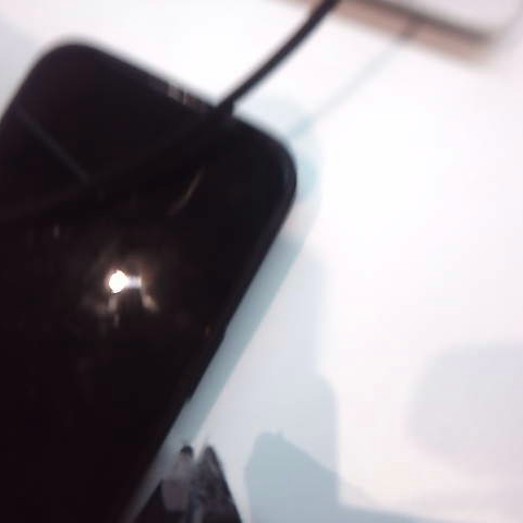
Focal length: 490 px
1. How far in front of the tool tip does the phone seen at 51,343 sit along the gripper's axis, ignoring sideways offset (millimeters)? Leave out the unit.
35
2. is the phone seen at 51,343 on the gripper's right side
No.
